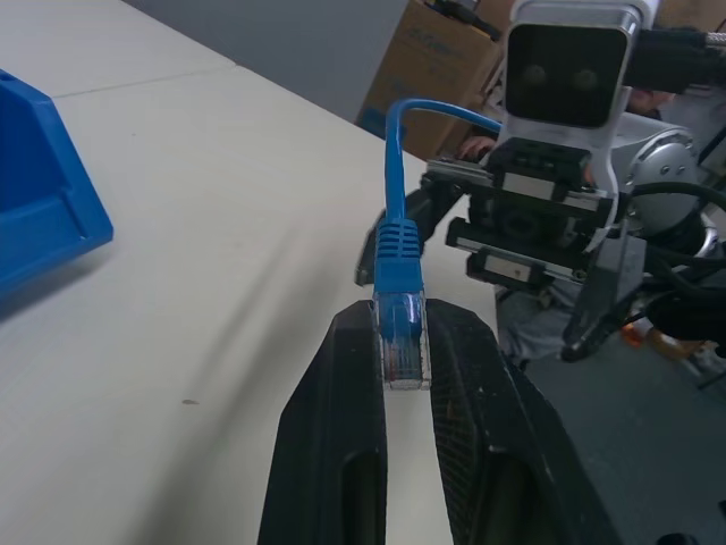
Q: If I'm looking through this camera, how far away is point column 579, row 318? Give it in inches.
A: Estimated at 5.4 in.
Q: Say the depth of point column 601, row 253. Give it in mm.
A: It's about 157 mm away.
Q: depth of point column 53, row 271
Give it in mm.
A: 201 mm or so.
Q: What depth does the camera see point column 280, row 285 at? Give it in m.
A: 0.261 m, roughly.
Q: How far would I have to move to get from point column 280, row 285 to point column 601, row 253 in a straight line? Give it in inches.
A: 6.6 in
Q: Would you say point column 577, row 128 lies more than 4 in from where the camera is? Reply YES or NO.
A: YES.
